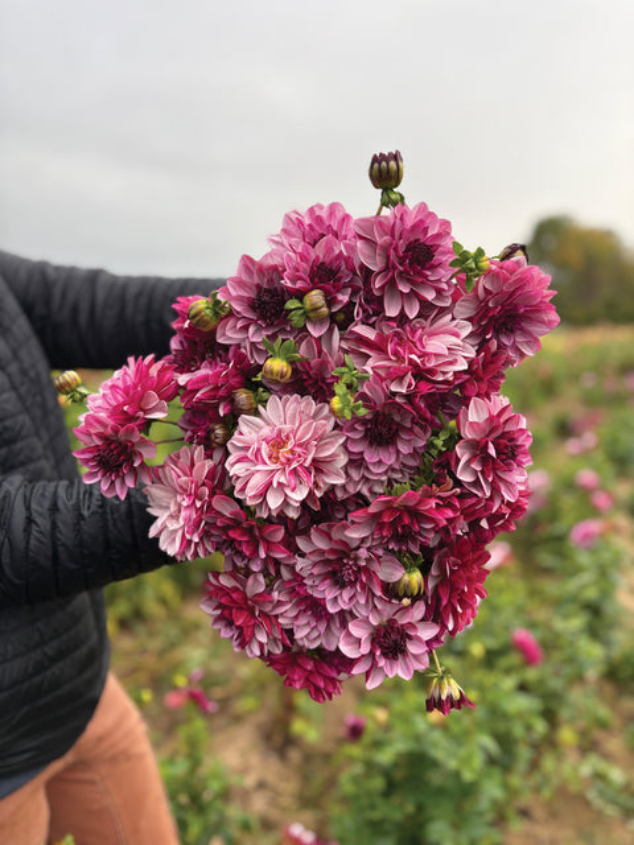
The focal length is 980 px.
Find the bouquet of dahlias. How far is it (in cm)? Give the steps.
Location: (337, 437)
Edges: (278, 671), (400, 156)
Size in the image = sqrt((400 - 278)**2 + (671 - 156)**2) = 529 px
True size ~ 39.5 cm
Distance from the camera = focal length * true size / size in the image = 980 * 39.5 / 529 = 73.2 cm
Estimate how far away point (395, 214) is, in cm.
70.7
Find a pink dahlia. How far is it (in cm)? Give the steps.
Location: (414, 353)
Edges: (352, 353), (474, 351)
Size in the image = sqrt((474 - 352)**2 + (353 - 351)**2) = 122 px
True size ~ 8.8 cm
Distance from the camera = focal length * true size / size in the image = 980 * 8.8 / 122 = 70.7 cm
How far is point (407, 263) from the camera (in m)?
0.700
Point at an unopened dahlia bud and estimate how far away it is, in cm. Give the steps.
Location: (445, 693)
Edges: (431, 675), (458, 709)
Size in the image = sqrt((458 - 431)**2 + (709 - 675)**2) = 43 px
True size ~ 3.4 cm
Distance from the camera = focal length * true size / size in the image = 980 * 3.4 / 43 = 77.5 cm
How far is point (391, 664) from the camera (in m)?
0.727
